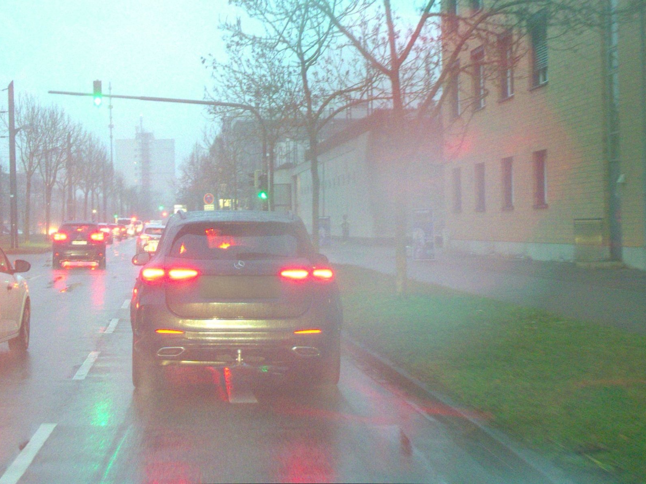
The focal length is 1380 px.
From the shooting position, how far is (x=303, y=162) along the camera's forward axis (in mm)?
11359

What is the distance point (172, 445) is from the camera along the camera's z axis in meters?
11.2

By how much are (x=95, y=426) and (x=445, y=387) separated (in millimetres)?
2883

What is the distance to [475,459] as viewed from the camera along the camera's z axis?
29.9 feet

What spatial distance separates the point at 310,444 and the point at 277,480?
1.30 ft

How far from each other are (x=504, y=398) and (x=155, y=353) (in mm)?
2842

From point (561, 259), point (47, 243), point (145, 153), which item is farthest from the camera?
point (561, 259)

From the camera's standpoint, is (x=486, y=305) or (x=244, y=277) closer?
(x=244, y=277)

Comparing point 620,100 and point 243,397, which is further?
point 620,100

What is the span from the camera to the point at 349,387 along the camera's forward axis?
11.4 metres

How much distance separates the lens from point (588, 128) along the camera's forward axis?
3455 cm

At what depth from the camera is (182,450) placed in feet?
36.9

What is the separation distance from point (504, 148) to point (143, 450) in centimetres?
3355

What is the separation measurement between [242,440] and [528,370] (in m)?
2.92

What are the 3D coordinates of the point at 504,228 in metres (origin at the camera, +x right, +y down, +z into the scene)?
(5.76, -0.41, 43.87)

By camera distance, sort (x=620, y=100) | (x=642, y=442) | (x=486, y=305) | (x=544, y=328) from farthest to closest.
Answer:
(x=620, y=100), (x=486, y=305), (x=544, y=328), (x=642, y=442)

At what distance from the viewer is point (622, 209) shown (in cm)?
3247

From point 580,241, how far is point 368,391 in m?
24.8

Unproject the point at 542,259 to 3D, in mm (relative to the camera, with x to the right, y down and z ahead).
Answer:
(6236, 499, 39495)

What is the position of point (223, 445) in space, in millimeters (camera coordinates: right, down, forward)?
(-811, 1640, 11233)

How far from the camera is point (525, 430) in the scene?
9.30 meters

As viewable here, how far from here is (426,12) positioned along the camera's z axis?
2225 centimetres
